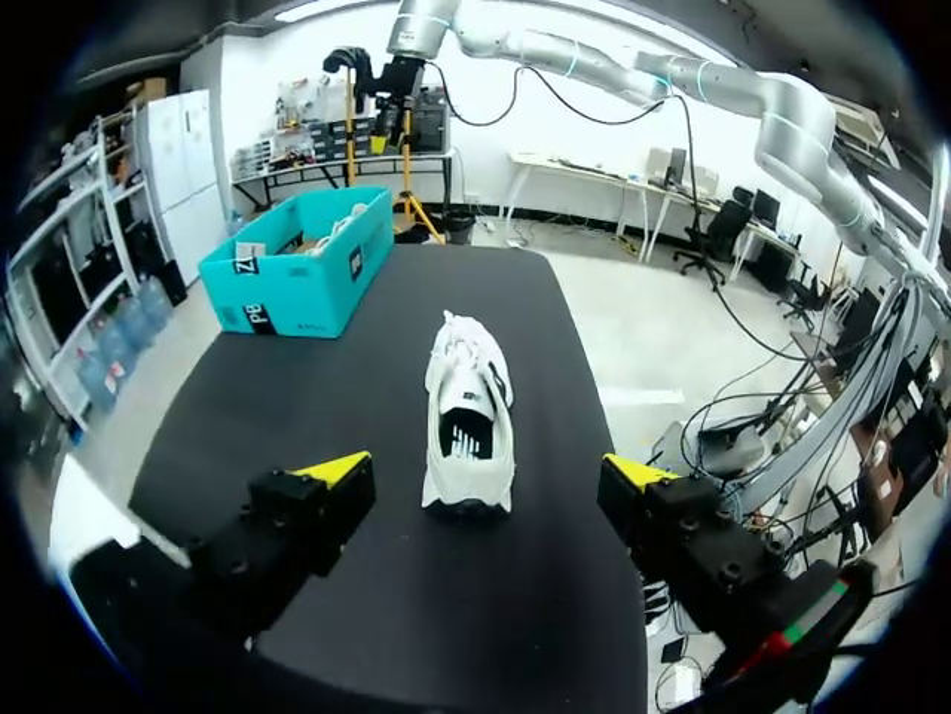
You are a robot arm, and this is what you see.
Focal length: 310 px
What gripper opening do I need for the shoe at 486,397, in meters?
0.08 meters
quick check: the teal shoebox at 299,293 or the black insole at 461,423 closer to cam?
The black insole
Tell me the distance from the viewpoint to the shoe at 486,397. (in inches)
13 inches
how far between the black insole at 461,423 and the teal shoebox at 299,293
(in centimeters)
32 centimeters
